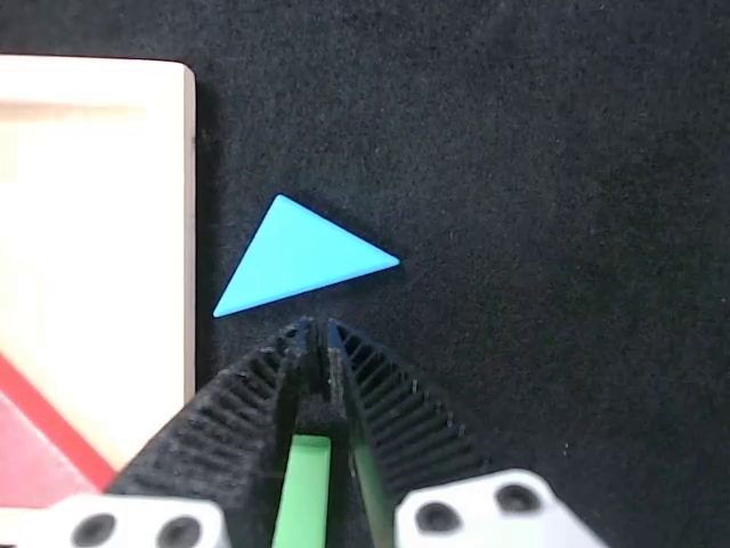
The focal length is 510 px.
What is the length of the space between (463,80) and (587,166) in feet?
0.128

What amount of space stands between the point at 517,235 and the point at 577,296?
23 mm

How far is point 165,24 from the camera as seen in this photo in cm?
13.0

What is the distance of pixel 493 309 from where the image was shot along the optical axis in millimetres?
136

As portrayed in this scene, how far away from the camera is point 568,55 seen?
13.2 centimetres

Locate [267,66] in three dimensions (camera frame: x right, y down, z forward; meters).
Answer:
(-0.028, -0.053, 0.131)

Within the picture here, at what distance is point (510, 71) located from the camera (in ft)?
0.433

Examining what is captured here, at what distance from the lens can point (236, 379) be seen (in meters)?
0.106

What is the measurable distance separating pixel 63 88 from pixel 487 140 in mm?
105

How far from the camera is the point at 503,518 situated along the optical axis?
7.3 cm

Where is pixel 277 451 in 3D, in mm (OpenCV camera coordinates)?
(-18, 33, 97)

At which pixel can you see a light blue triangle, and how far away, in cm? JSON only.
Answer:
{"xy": [299, 257], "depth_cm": 12.5}

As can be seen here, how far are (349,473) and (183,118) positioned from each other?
0.329 ft

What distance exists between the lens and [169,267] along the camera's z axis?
131 mm

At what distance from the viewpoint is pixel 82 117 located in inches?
5.12
